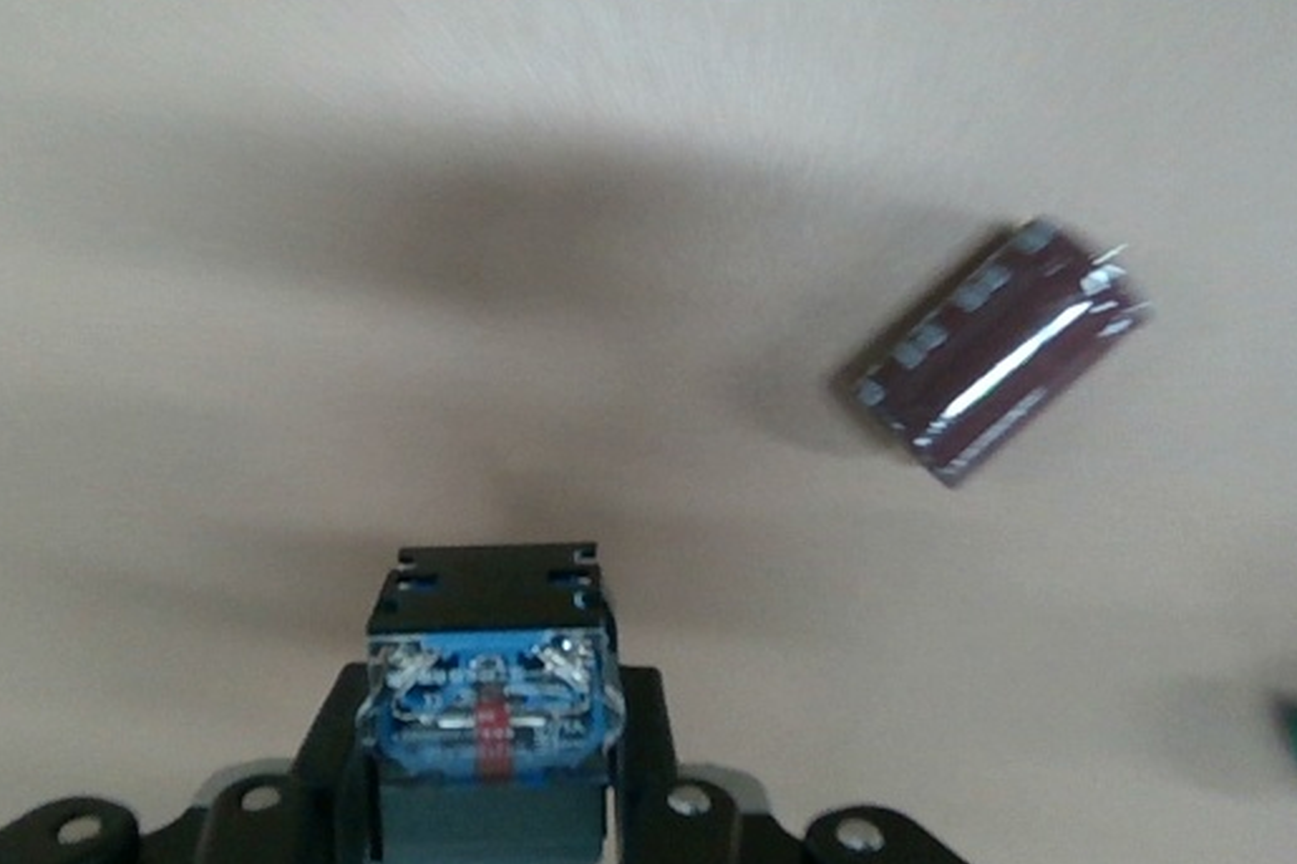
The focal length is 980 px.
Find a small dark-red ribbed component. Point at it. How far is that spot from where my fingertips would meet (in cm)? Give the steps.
Where the fingertips would meet: at (506, 724), depth ≈ 16.4 cm
Small dark-red ribbed component: at (996, 348), depth ≈ 18.9 cm
Forward = object depth − fingertip depth = 18.9 − 16.4 = 2.5 cm
Right of the fingertips ≈ 9.3 cm
Down from the fingertips ≈ -6.4 cm
Total distance = √(forward² + right² + down²) = √(2.5² + 9.3² + (-6.4)²) = 11.6 cm
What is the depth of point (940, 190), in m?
0.204
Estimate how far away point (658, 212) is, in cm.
20.6
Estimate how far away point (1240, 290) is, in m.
0.209
